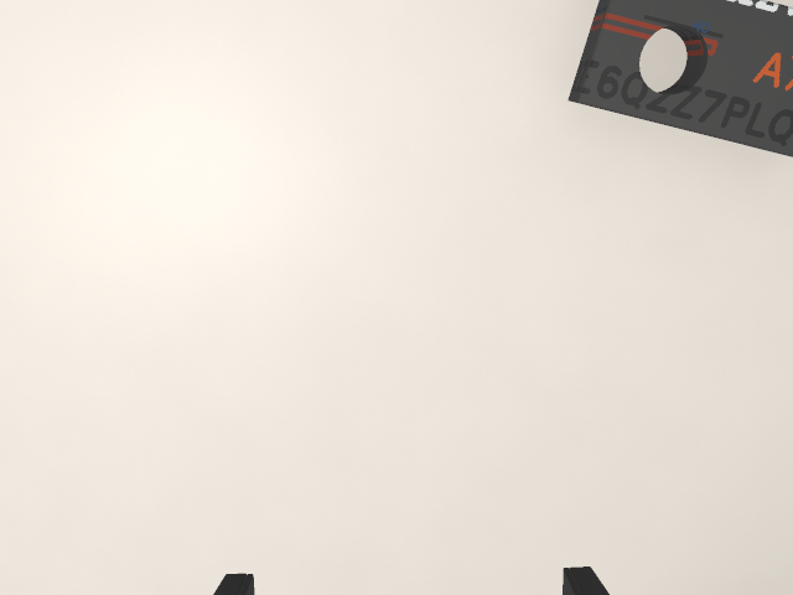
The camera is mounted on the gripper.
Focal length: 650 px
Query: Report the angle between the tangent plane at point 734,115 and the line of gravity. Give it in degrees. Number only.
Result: 90
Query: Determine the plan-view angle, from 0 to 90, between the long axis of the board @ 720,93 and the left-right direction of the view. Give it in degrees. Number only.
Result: 13
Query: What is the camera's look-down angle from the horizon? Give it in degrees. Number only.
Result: 70
